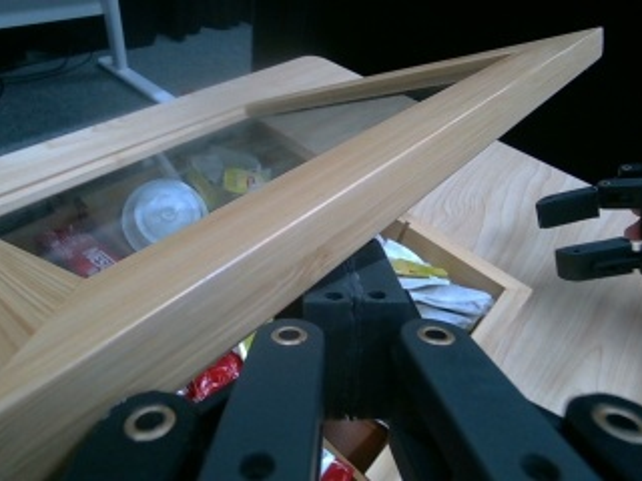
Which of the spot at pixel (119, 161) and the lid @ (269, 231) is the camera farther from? Looks like the spot at pixel (119, 161).
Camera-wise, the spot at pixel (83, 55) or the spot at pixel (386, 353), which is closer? The nearer one is the spot at pixel (386, 353).
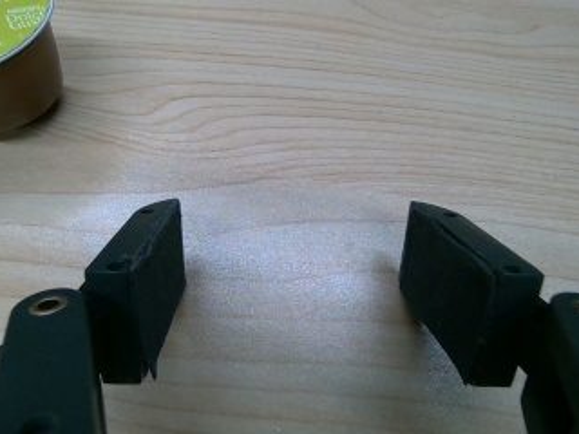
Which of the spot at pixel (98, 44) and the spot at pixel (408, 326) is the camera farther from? Looks like the spot at pixel (98, 44).
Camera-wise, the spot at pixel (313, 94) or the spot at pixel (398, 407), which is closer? The nearer one is the spot at pixel (398, 407).
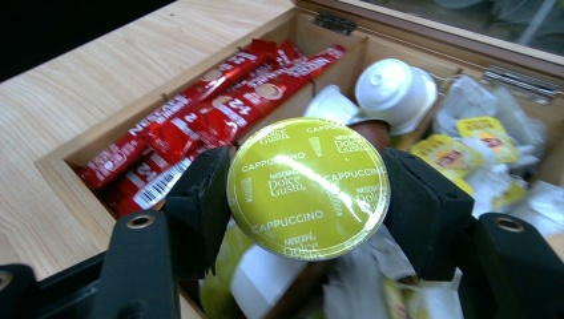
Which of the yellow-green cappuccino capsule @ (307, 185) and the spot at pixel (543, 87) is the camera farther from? Looks like the spot at pixel (543, 87).
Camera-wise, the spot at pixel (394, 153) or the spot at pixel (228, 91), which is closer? The nearer one is the spot at pixel (394, 153).
